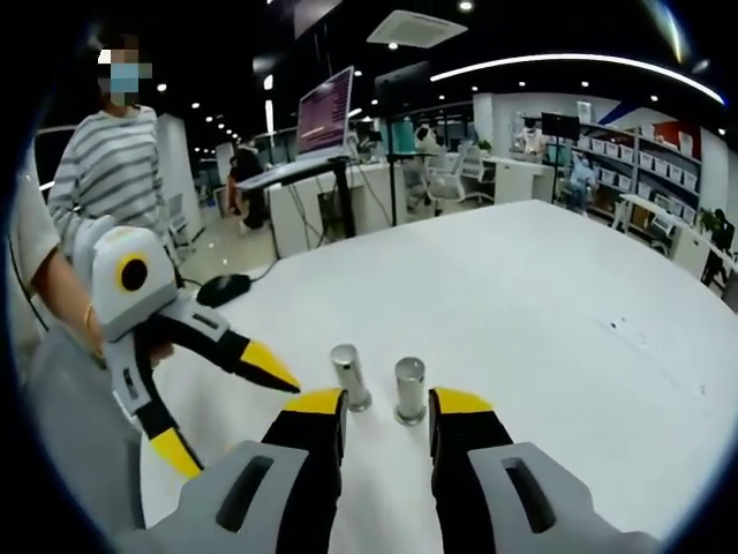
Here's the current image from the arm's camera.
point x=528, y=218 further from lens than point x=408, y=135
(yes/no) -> No
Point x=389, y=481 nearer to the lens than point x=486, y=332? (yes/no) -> Yes
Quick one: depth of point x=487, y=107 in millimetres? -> About 4360 millimetres
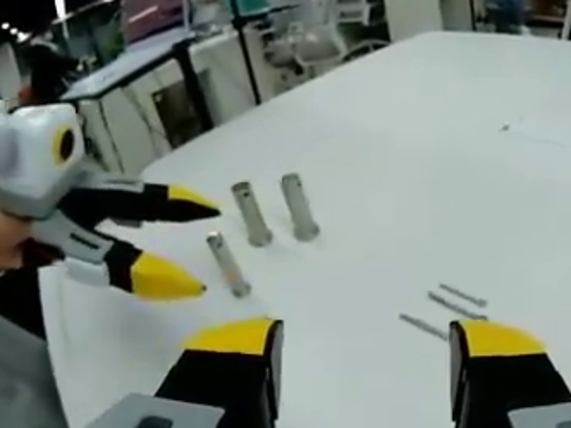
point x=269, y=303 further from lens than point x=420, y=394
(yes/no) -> Yes
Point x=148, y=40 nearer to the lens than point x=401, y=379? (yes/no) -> No
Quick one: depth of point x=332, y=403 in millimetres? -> About 214 millimetres
